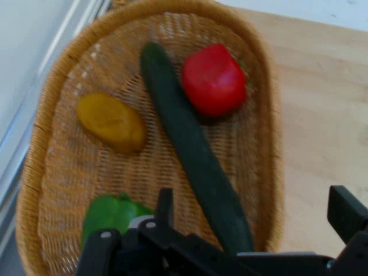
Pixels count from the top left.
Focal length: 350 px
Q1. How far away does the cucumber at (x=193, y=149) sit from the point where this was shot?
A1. 35.9 centimetres

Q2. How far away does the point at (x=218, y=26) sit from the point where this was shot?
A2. 40.9 centimetres

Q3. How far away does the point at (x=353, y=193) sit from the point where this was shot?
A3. 35.8 centimetres

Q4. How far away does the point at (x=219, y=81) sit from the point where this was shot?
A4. 35.9 centimetres

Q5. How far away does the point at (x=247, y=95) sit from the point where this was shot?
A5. 39.2 centimetres

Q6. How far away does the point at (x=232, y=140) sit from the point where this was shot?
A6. 39.7 centimetres

